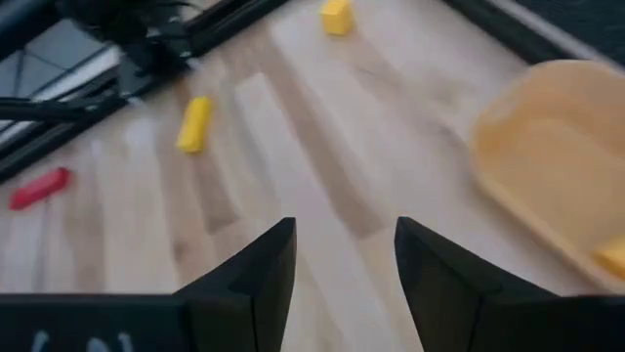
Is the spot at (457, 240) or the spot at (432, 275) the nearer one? the spot at (432, 275)
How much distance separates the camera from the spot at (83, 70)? 58.5 centimeters
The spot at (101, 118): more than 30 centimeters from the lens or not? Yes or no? yes
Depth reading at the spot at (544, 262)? 22.8 centimeters
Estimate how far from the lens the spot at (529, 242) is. 23.7 centimeters
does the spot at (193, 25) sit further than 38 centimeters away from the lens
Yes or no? yes
